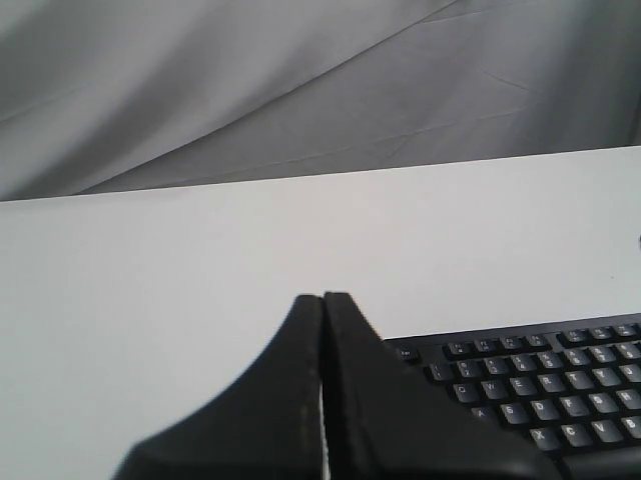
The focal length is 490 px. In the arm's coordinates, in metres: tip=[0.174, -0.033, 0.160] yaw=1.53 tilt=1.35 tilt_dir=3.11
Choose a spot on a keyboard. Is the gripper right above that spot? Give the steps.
Keyboard: pixel (541, 385)
Spot straight below the gripper: below the image
Offset right in the image ≈ 0.137 m
Offset up in the image ≈ 0.127 m
Image right, in the arm's axes = (cos(yaw), sin(yaw)) = (cos(1.53), sin(1.53)) = (0.041, 0.999)
Image up, in the arm's axes = (-sin(yaw), cos(yaw)) = (-0.999, 0.041)
Move = offset right × image right + offset up × image up = 0.137 × (0.041, 0.999) + 0.127 × (-0.999, 0.041) = (-0.121, 0.142) m
Goal = tip + move = (0.174, -0.033) + (-0.121, 0.142) = (0.053, 0.109) m
Length of the move = √((-0.121)² + 0.142²) = 0.187 m
Lined up (within 0.02 m)? 0.187 ≥ 0.02, so no
